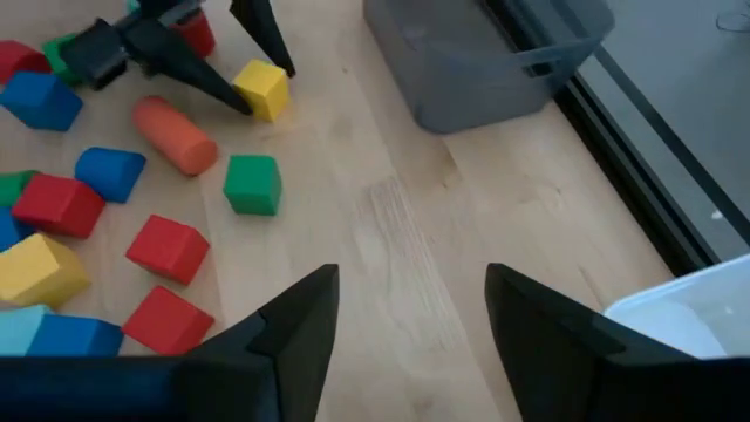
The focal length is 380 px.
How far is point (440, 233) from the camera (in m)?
0.270
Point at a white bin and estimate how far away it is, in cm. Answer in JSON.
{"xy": [691, 312], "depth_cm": 25.1}
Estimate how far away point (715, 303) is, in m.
0.237
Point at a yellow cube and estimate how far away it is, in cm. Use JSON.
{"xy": [261, 82], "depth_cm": 28.2}
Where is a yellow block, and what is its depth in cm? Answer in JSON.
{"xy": [42, 274], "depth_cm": 21.1}
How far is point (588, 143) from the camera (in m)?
0.309
